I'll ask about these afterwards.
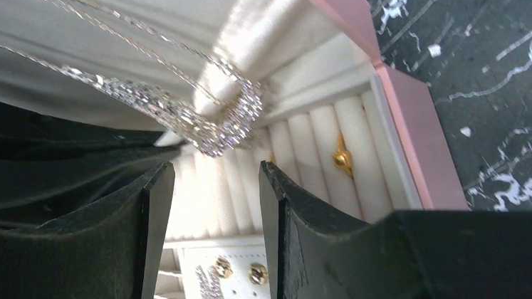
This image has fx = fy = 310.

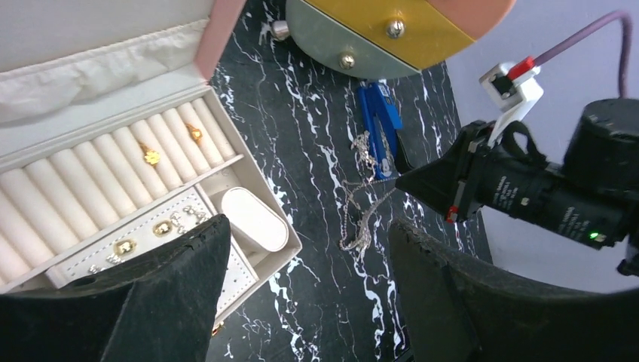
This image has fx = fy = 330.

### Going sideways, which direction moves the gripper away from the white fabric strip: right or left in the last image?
Right

